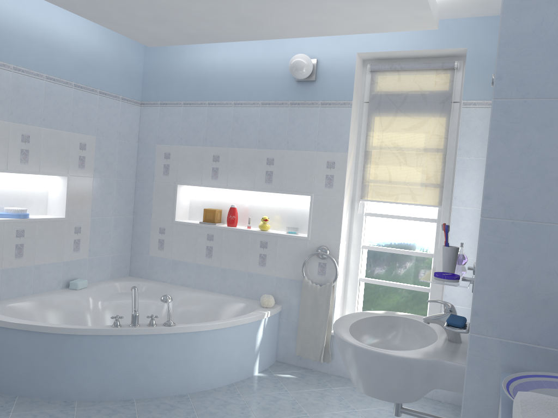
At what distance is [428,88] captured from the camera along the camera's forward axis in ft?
11.4

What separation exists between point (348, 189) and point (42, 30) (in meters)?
2.47

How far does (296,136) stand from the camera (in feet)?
12.3

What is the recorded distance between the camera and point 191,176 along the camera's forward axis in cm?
415

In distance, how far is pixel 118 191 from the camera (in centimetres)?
422

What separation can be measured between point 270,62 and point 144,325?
2.20 m

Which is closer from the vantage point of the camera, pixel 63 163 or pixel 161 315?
pixel 63 163

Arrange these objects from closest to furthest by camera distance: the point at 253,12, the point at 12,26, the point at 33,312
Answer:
the point at 253,12
the point at 12,26
the point at 33,312

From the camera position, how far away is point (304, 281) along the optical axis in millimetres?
3652

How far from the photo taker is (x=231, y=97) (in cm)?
398

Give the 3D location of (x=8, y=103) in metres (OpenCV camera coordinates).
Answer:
(-1.81, -0.70, 3.23)

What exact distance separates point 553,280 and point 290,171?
2.60 meters

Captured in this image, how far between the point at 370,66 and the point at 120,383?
9.13 feet

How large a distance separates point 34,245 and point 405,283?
108 inches

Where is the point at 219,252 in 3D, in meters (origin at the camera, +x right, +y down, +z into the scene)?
(-0.50, 0.36, 4.04)

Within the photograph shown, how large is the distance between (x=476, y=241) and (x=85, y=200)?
297cm

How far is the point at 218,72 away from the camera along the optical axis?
4.03 metres

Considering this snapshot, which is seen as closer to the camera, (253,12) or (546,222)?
(546,222)

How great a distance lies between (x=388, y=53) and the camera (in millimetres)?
3479

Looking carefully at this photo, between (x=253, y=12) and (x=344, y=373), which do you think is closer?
(x=253, y=12)

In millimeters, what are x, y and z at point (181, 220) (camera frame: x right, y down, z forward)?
(-862, 104, 4284)

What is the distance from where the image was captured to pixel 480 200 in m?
3.19

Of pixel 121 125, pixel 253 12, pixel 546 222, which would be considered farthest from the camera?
pixel 121 125
